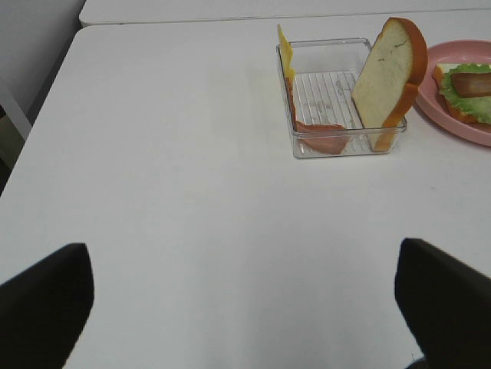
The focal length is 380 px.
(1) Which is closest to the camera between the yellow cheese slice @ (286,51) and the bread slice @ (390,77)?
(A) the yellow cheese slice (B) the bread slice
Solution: B
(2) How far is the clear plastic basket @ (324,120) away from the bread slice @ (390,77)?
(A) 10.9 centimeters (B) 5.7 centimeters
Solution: A
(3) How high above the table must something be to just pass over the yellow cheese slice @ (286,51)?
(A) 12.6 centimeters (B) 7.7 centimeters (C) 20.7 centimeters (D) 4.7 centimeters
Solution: B
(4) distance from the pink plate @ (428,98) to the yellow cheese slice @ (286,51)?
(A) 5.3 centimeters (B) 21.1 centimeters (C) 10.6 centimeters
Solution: B
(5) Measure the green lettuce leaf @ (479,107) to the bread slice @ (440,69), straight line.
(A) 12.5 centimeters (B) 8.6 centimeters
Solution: B
